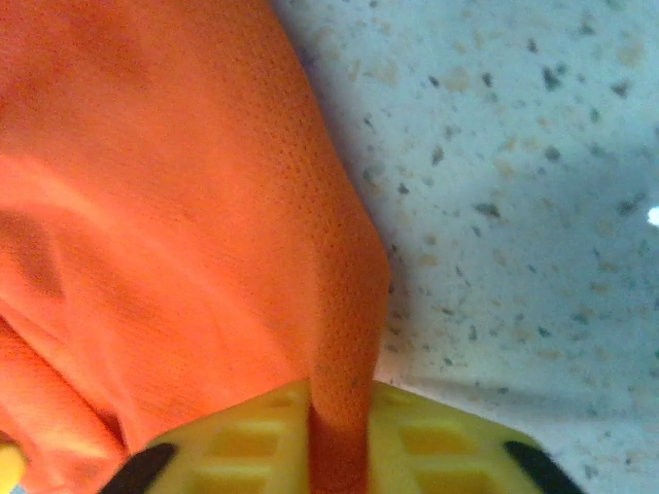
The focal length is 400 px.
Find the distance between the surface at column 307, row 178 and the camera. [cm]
approximately 7.6 cm
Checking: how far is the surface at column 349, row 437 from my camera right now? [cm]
approximately 7.8 cm
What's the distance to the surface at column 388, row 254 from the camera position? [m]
approximately 0.084 m
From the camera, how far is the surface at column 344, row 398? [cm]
approximately 7.7 cm
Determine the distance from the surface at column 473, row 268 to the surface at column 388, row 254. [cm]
approximately 1.7 cm
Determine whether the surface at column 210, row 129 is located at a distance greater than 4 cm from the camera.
yes
